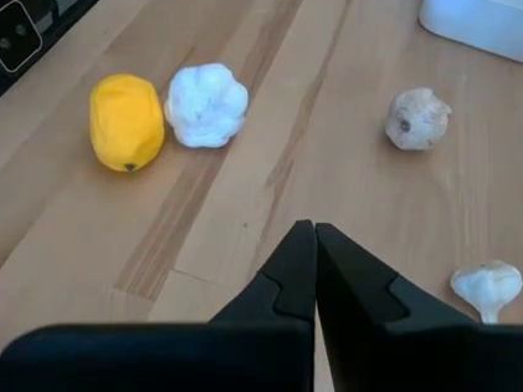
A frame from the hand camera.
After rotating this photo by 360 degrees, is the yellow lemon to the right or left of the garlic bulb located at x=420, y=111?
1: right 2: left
2
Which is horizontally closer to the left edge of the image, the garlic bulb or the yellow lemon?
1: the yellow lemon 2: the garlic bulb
1
